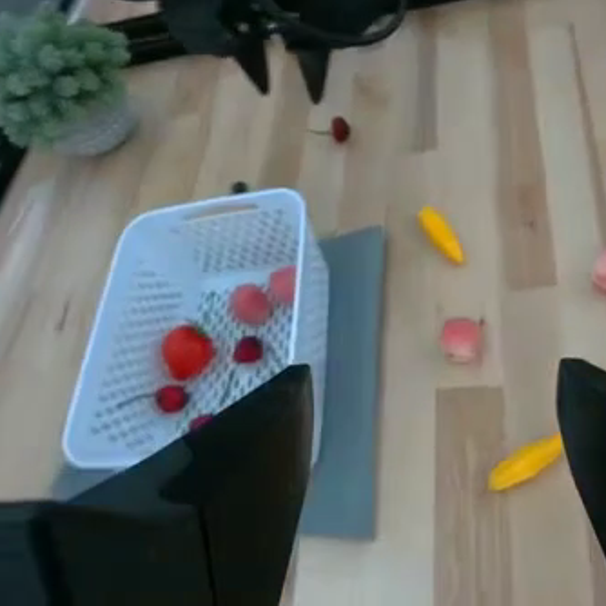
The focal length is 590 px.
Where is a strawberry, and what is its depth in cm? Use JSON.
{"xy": [187, 349], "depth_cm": 43.8}
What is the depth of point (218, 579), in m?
0.062
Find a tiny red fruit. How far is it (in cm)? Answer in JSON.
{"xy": [249, 349], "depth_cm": 43.7}
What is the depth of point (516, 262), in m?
0.447
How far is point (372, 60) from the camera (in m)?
0.617
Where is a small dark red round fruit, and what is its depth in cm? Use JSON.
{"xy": [173, 398], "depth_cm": 43.3}
